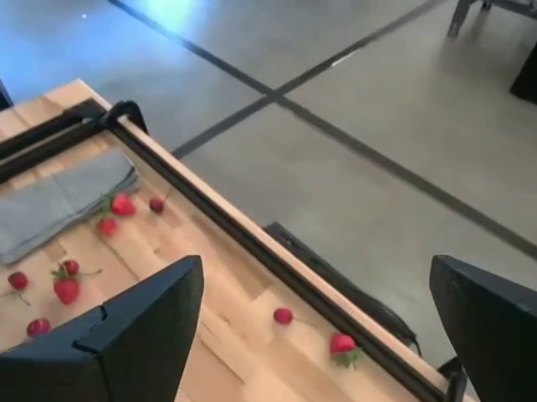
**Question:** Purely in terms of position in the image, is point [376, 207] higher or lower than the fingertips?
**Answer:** higher

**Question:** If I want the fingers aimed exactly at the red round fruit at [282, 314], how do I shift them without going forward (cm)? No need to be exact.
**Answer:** left 2 centimetres and down 25 centimetres

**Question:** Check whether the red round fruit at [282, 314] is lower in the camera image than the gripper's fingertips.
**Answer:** yes

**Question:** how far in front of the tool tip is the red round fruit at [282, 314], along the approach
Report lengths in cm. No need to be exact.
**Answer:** 32 centimetres

